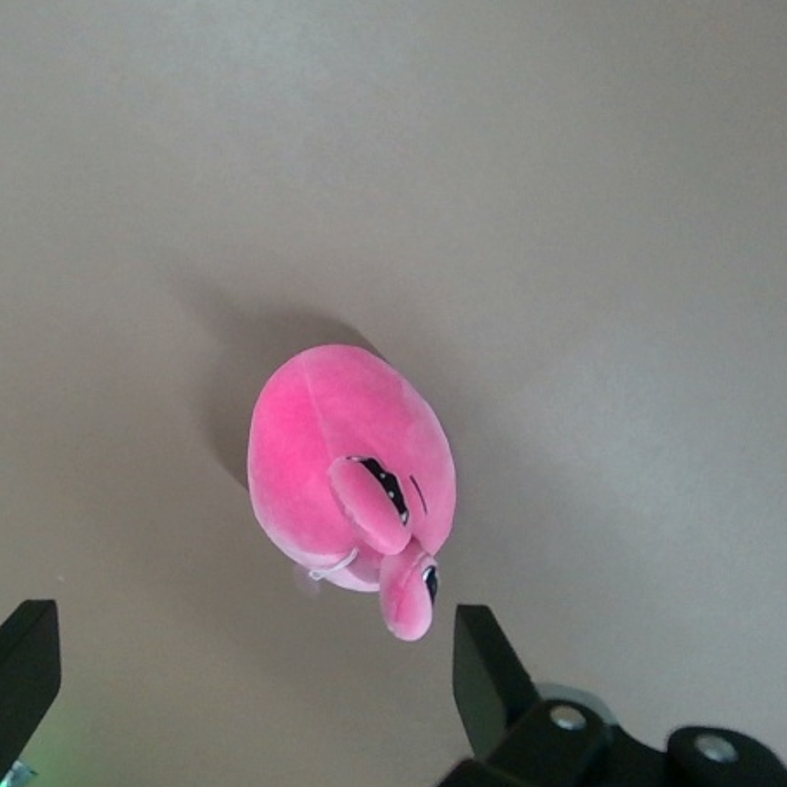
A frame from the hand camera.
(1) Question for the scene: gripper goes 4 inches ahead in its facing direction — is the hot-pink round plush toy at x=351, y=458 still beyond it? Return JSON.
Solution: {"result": true}
